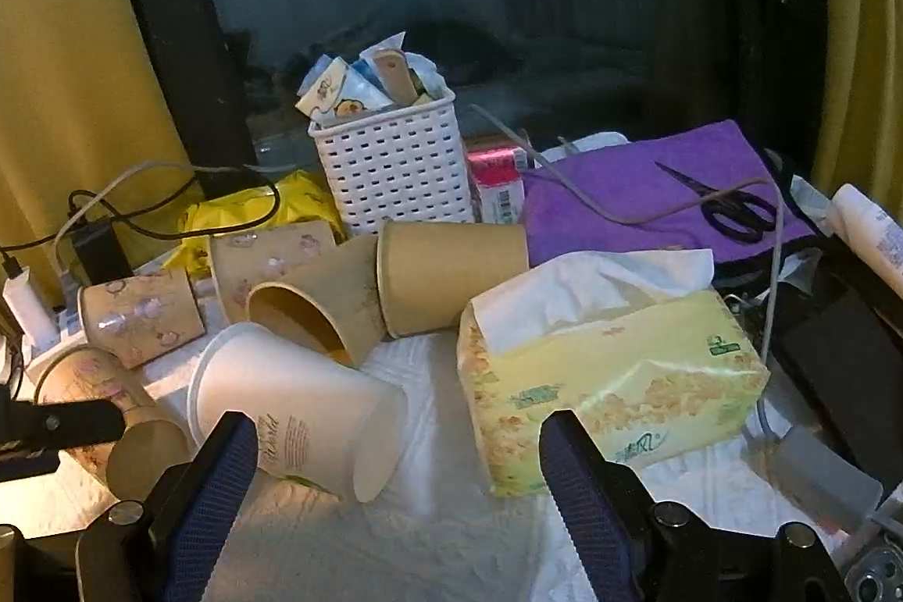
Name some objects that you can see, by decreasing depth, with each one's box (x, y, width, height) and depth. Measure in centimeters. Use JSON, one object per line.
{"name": "yellow plastic bag", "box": [166, 170, 179, 107], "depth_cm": 35.9}
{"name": "white plastic basket", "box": [309, 91, 166, 144], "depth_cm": 31.9}
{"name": "purple cloth", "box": [522, 120, 293, 146], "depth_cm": 31.5}
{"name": "white tube", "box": [2, 268, 57, 84], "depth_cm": 31.3}
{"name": "brown paper cup", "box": [209, 220, 127, 102], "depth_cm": 29.8}
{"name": "brown paper cup", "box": [78, 269, 127, 100], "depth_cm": 29.6}
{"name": "black scissors", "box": [655, 162, 122, 82], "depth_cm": 25.5}
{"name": "brown paper cup", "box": [377, 222, 152, 116], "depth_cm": 25.0}
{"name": "brown paper cup", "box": [247, 235, 139, 132], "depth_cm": 23.0}
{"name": "brown paper cup", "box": [105, 406, 89, 95], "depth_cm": 21.0}
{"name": "white paper cup", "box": [187, 322, 220, 180], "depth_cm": 18.0}
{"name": "yellow tissue pack", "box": [457, 289, 312, 208], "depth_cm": 16.0}

